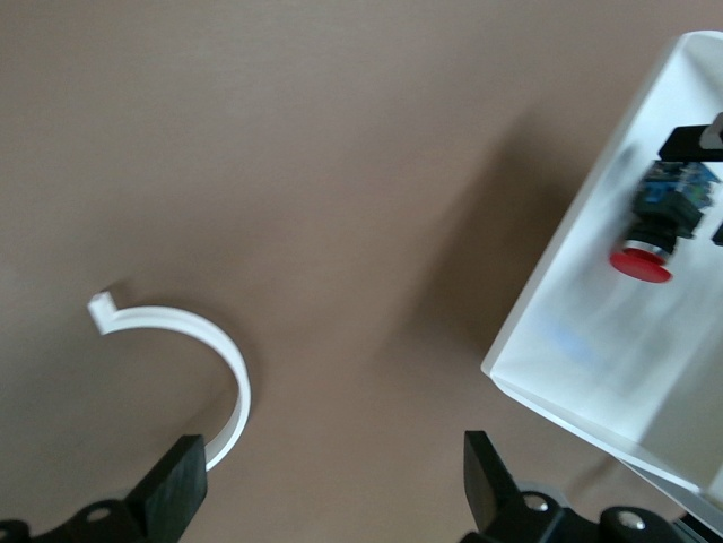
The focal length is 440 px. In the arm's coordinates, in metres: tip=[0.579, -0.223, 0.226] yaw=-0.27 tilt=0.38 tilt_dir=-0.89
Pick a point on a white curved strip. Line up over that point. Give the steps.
White curved strip: at (229, 348)
Where the gripper would land: (267, 273)
Gap right in the picture ≈ -0.038 m
Gap up in the picture ≈ -0.057 m
Picture right, in the arm's axes = (cos(yaw), sin(yaw)) = (cos(-0.27), sin(-0.27)) = (0.964, -0.267)
Picture up, in the arm's axes = (-sin(yaw), cos(yaw)) = (0.267, 0.964)
Move = gap right * picture right + gap up * picture up = -0.038 * (0.964, -0.267) + (-0.057) * (0.267, 0.964) = (-0.052, -0.045) m
Goal = tip + move = (0.579, -0.223) + (-0.052, -0.045) = (0.527, -0.268) m
Distance to move = sqrt((-0.052)^2 + (-0.045)^2) = 0.069 m
Lined up already (within 0.02 m)? 0.069 >= 0.02, so no
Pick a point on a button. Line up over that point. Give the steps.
Button: at (661, 216)
Where the gripper would land: (267, 273)
Gap right in the picture ≈ 0.231 m
Gap up in the picture ≈ 0.059 m
Picture right, in the arm's axes = (cos(yaw), sin(yaw)) = (cos(-0.27), sin(-0.27)) = (0.964, -0.267)
Picture up, in the arm's axes = (-sin(yaw), cos(yaw)) = (0.267, 0.964)
Move = gap right * picture right + gap up * picture up = 0.231 * (0.964, -0.267) + 0.059 * (0.267, 0.964) = (0.238, -0.005) m
Goal = tip + move = (0.579, -0.223) + (0.238, -0.005) = (0.817, -0.228) m
Distance to move = sqrt(0.238^2 + (-0.005)^2) = 0.238 m
Lined up already (within 0.02 m)? 0.238 >= 0.02, so no
